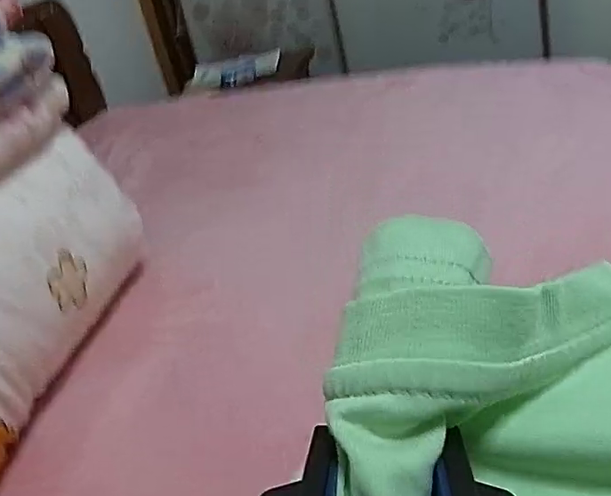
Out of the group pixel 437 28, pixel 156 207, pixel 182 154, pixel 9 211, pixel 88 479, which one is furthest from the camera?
pixel 437 28

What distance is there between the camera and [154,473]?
16.54 inches

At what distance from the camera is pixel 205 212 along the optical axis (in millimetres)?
834

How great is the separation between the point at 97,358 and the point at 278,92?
0.853m

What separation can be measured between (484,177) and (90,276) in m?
0.516

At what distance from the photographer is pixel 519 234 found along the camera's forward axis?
58.7 centimetres

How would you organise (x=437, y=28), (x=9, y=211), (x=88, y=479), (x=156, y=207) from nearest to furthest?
1. (x=88, y=479)
2. (x=9, y=211)
3. (x=156, y=207)
4. (x=437, y=28)

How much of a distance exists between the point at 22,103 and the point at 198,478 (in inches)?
16.06

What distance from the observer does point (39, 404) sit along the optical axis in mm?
526

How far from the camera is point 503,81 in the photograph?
3.348 ft

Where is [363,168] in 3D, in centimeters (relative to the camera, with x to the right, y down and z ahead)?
(8.6, -12.1, 82.3)

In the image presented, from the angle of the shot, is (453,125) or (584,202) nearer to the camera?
(584,202)

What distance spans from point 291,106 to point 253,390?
793mm

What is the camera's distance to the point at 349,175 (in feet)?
2.675

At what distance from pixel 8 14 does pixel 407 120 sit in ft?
2.225

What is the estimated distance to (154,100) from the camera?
1.972 meters

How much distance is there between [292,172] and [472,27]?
1163 mm

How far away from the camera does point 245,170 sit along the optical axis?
928 millimetres

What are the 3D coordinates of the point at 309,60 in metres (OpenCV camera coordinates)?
(0.000, -0.631, 1.772)

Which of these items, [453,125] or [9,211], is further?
[453,125]

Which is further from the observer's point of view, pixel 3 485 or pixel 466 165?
pixel 466 165

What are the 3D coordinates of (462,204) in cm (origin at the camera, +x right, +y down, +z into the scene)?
(19.5, -5.7, 66.9)

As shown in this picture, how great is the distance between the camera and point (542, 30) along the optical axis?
160.7 centimetres
